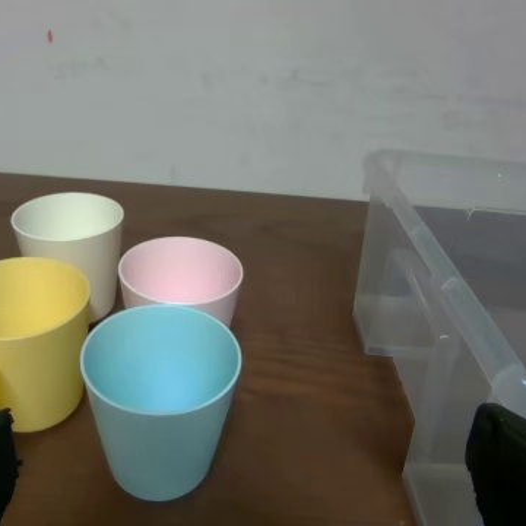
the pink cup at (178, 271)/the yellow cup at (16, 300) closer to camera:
yellow cup
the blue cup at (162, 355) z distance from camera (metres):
0.278
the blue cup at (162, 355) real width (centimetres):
7.0
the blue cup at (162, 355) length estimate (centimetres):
10.0
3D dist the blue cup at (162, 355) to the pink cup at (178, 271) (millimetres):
102
